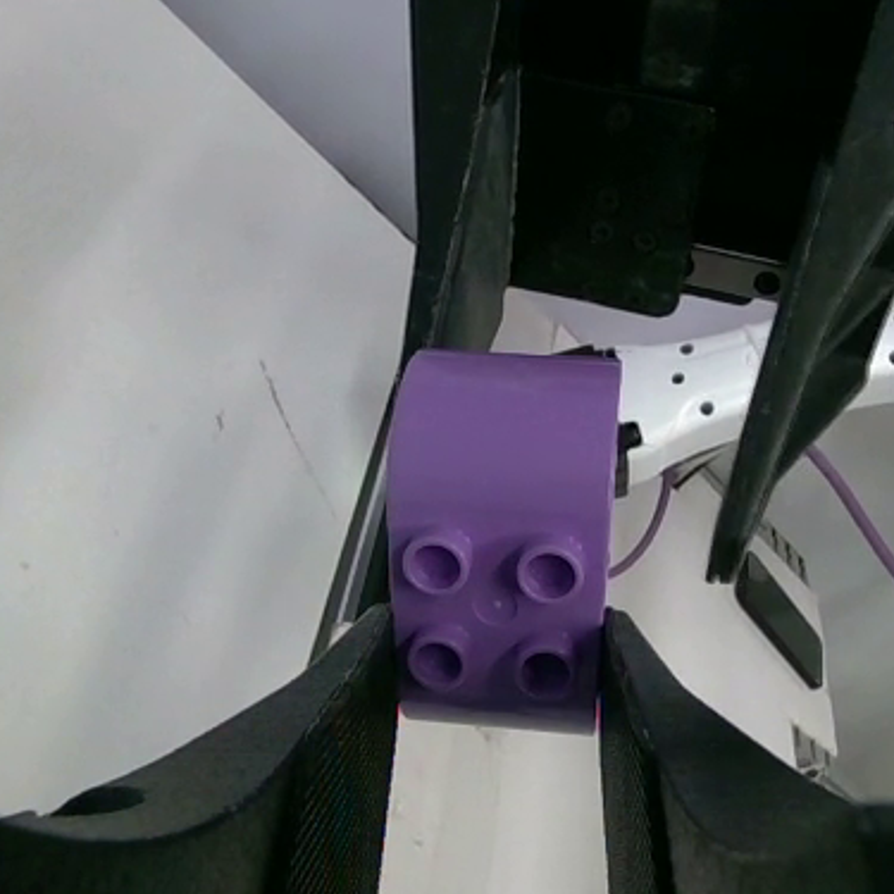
> Is the studded brick small enough across to fit a 5 centimeters opening?
A) Yes
B) No
A)
> What does the studded brick measure lengthwise?
A) 9 centimeters
B) 16 centimeters
C) 5 centimeters
D) 27 centimeters
C)
